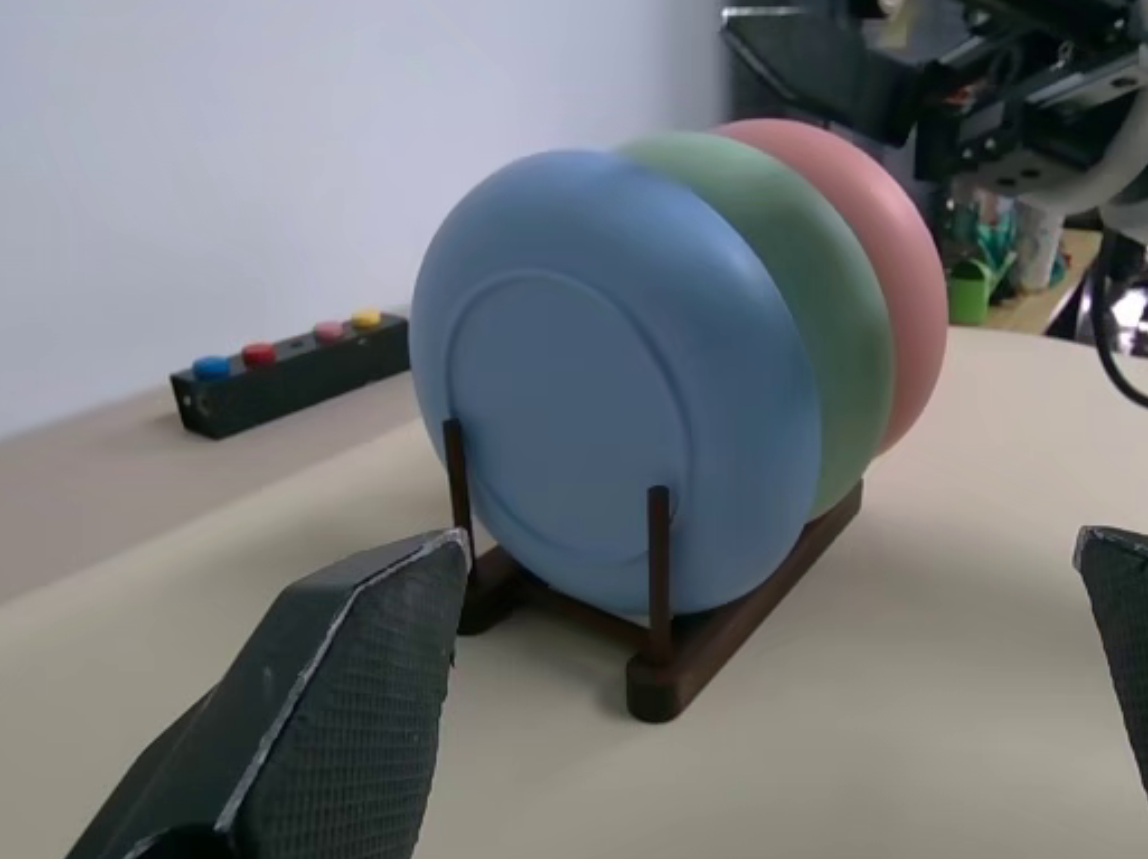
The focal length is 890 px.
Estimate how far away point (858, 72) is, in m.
0.286
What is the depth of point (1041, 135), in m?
0.251
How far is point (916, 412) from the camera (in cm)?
43.2
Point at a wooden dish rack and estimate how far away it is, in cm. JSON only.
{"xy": [726, 614], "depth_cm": 37.4}
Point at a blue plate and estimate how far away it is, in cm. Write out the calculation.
Pixel: (614, 381)
Edges: (493, 177), (743, 594)
Apparent size = sqrt((743 - 493)**2 + (594 - 177)**2) = 486 px
Real size ~ 17.9 cm
Depth = focal length * real size / apparent size = 890 * 17.9 / 486 = 32.8 cm
